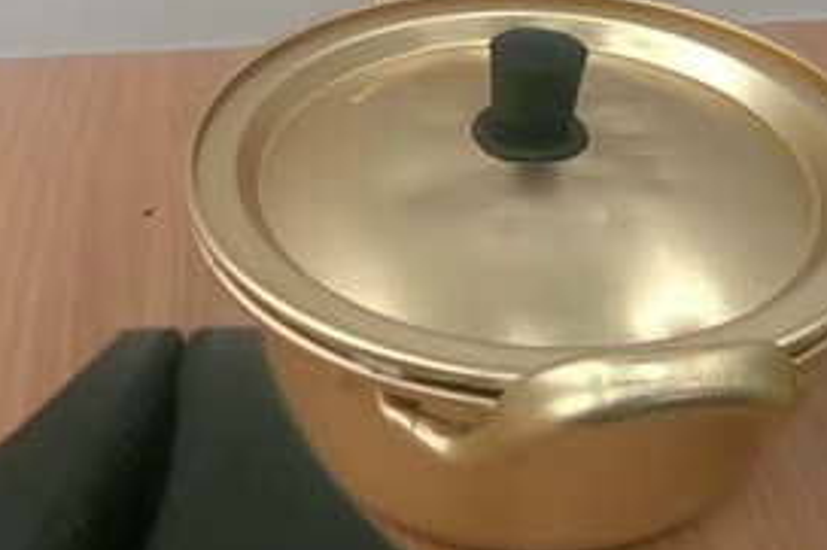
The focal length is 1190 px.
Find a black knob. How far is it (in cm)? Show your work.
Location: (530, 89)
Edge pixels: (530, 28), (530, 162)
Apparent size = 162 - 28 = 134 px
Actual size ~ 3.2 cm
Distance = focal length * actual size / apparent size = 1190 * 3.2 / 134 = 28.4 cm
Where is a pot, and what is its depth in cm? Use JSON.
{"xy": [551, 284], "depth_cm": 24.9}
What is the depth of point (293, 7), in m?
0.491
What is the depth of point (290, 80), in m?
0.321
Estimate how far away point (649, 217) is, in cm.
26.3
